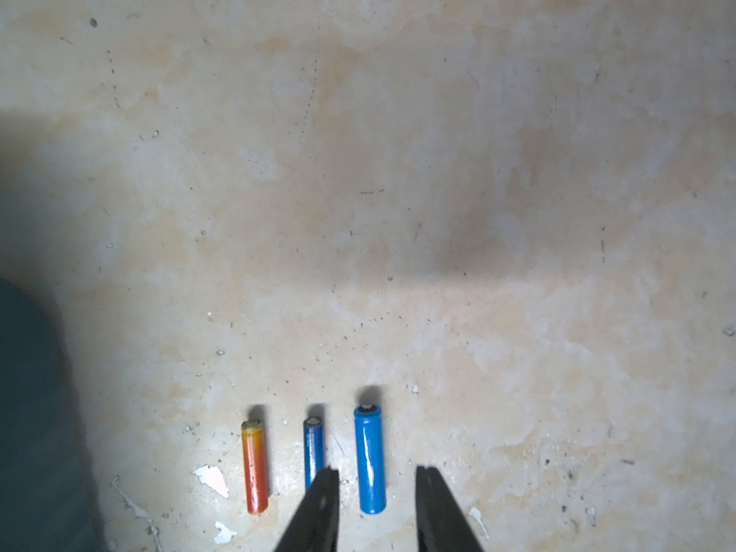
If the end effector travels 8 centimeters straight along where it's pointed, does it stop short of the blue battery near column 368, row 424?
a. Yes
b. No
b.
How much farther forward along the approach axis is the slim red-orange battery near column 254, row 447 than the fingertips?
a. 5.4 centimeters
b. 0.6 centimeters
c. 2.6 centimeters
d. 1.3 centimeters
a.
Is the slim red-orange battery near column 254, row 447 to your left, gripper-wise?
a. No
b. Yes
b.
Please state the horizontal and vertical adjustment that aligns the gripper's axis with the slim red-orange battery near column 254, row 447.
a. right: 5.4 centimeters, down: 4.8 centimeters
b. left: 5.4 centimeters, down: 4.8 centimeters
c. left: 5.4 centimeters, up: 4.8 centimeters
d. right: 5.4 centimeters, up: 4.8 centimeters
b.
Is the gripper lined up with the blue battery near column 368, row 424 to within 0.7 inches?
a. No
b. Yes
a.
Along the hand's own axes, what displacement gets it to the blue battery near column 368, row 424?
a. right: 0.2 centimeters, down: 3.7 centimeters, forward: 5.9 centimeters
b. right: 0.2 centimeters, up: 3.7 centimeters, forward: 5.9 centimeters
a.
